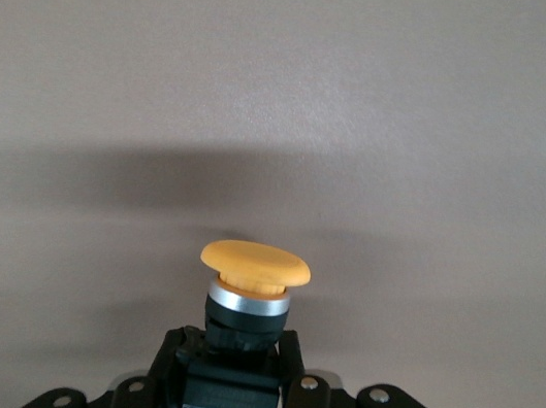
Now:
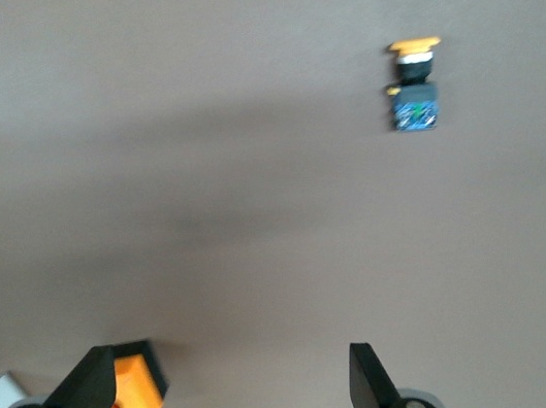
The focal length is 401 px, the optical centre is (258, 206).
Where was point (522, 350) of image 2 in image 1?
out of view
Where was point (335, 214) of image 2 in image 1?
out of view
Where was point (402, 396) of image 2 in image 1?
on the gripper
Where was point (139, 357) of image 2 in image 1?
out of view
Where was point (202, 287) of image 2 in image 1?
out of view
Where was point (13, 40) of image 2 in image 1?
out of view
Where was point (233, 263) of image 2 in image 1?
out of view
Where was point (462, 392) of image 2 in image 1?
out of view
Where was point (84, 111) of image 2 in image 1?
out of view
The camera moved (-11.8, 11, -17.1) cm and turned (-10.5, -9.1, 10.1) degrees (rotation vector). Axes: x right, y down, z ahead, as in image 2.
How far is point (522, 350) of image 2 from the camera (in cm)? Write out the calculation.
In image 1: out of view, so can't triangulate
Estimated depth ~ 44.9 cm
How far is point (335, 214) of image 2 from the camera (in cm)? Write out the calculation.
In image 1: out of view, so can't triangulate
Estimated depth ~ 41.7 cm
